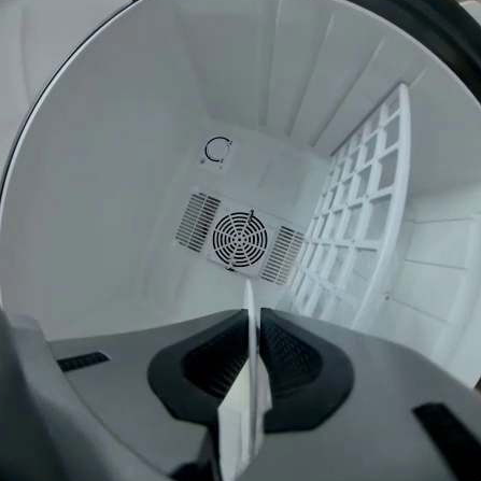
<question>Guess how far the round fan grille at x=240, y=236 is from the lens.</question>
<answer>9.2 in</answer>
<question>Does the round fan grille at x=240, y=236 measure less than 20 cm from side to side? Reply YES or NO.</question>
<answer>YES</answer>
